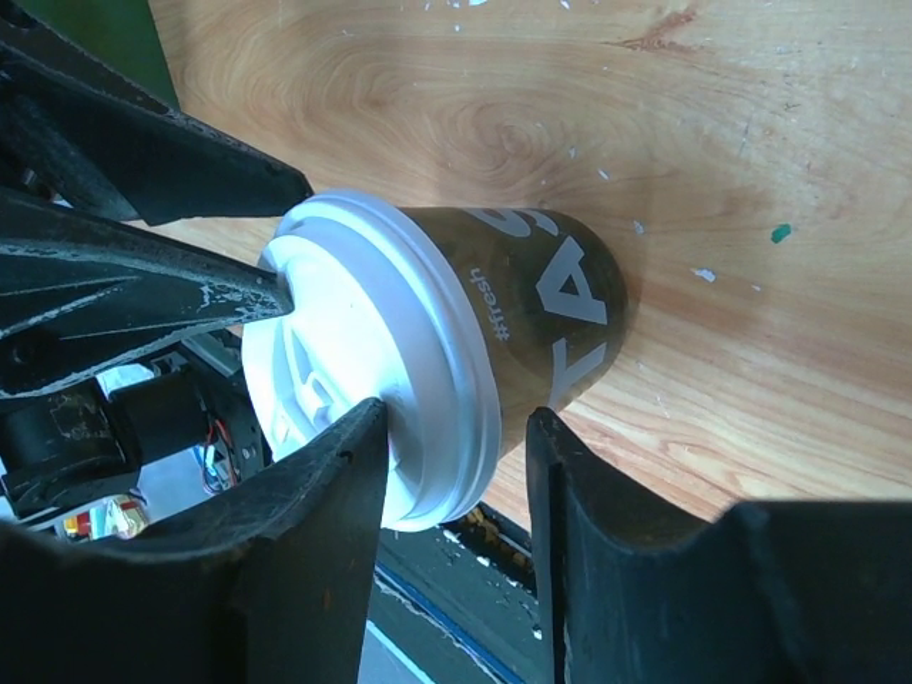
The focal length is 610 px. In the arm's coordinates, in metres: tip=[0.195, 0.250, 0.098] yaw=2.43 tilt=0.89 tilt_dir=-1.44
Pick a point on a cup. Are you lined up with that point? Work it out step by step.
Cup: pixel (553, 301)
Spot straight below the gripper: (581, 354)
Offset right in the picture ≈ 0.001 m
Offset up in the picture ≈ 0.020 m
Picture right, in the arm's axes = (cos(yaw), sin(yaw)) = (cos(2.43), sin(2.43)) = (-0.757, 0.653)
Picture up, in the arm's axes = (-sin(yaw), cos(yaw)) = (-0.653, -0.757)
Move = offset right × picture right + offset up × picture up = 0.001 × (-0.757, 0.653) + 0.020 × (-0.653, -0.757) = (-0.014, -0.014) m
New position = tip + move = (0.195, 0.250) + (-0.014, -0.014) = (0.181, 0.236) m
Distance to move = √((-0.014)² + (-0.014)²) = 0.01980 m
Lined up (within 0.02 m)? 0.01980 < 0.02, so yes
